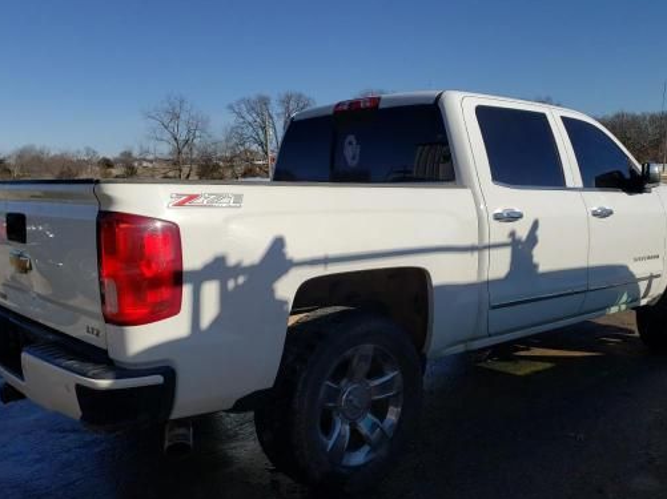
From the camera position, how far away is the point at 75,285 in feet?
8.59

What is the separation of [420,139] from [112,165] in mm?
11887

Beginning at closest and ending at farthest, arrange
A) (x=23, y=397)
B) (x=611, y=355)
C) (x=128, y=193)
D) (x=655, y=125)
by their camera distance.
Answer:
1. (x=128, y=193)
2. (x=23, y=397)
3. (x=611, y=355)
4. (x=655, y=125)

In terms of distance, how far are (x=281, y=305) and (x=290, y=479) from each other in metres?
1.12

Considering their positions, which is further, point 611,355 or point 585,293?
point 611,355

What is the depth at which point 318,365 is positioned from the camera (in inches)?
114

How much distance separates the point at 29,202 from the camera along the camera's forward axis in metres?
2.95

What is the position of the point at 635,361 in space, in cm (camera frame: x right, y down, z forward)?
(262, 97, 538)

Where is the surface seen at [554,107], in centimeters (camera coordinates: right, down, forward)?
(158, -101, 450)

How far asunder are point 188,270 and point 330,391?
3.41 feet

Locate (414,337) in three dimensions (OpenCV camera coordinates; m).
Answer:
(0.47, 0.51, 3.63)

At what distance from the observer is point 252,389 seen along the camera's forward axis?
8.93ft

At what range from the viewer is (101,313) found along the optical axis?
248 centimetres

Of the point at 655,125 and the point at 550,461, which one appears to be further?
the point at 655,125

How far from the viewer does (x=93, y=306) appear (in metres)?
2.53

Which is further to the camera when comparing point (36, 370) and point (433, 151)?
point (433, 151)

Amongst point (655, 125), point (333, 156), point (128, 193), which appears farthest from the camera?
point (655, 125)

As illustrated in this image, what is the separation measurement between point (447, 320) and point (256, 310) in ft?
4.18

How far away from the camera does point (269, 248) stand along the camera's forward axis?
8.79 feet

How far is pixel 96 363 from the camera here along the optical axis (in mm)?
2528

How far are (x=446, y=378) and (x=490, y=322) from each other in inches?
54.7

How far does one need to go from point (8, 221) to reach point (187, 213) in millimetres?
1188

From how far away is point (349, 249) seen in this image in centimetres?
298
